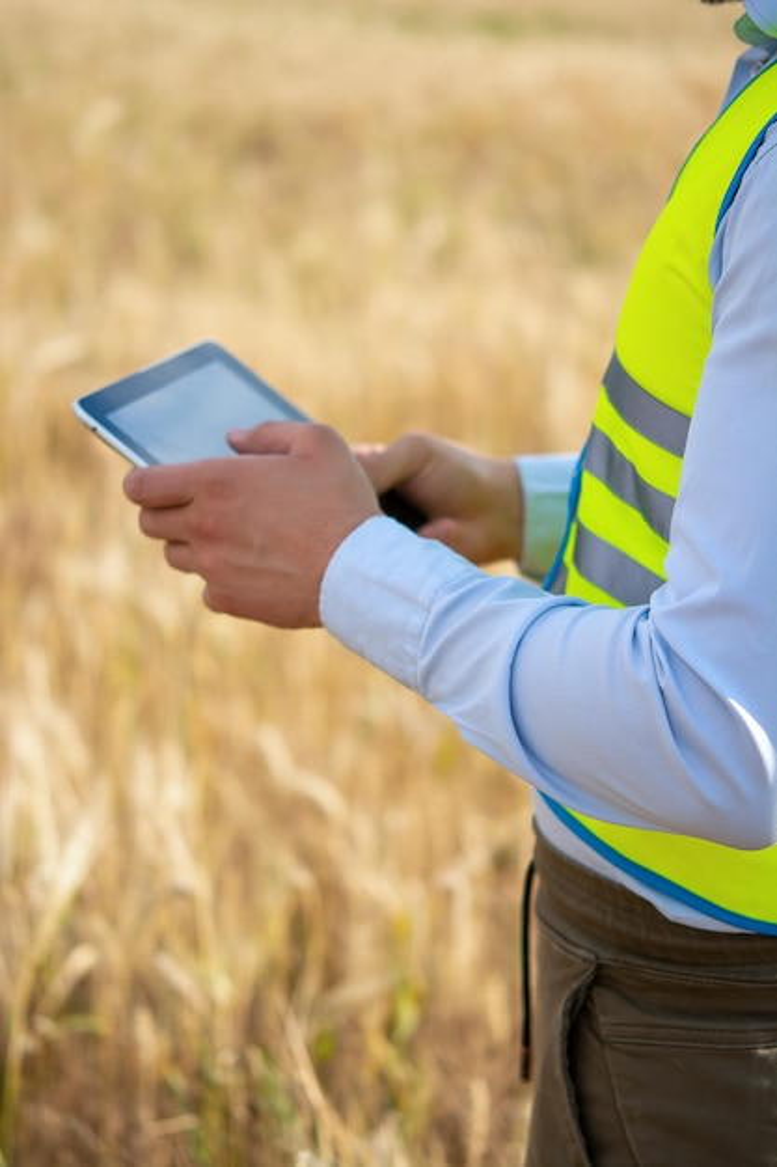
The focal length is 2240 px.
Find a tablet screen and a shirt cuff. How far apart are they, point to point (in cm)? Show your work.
Tablet screen: at (194, 414), depth ≈ 130.1 cm
Shirt cuff: at (545, 507), depth ≈ 140.5 cm
Offset in the image plane ≈ 21.7 cm
Depth offset = 140.5 - 130.1 = 10.4 cm
Distance = √(offset in the image plane² + depth offset²) = √(21.7² + 10.4²) = 24.1 cm
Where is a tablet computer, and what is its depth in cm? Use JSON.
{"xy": [196, 412], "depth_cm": 130.4}
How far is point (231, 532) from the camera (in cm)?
115.8
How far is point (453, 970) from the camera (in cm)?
184.8
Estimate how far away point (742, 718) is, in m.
0.989
